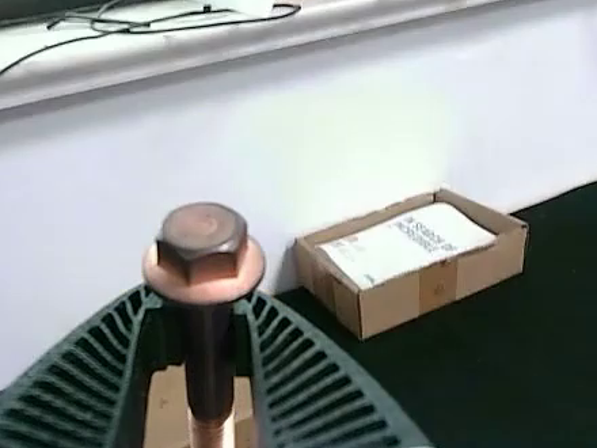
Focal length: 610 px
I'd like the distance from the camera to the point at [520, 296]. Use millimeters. About 590 millimeters
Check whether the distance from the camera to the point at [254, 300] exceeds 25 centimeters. No
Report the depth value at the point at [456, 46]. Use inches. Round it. About 25 inches
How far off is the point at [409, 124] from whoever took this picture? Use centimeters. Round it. About 64 centimeters
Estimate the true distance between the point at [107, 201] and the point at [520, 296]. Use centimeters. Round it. About 38 centimeters
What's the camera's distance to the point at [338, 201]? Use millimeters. About 632 millimeters
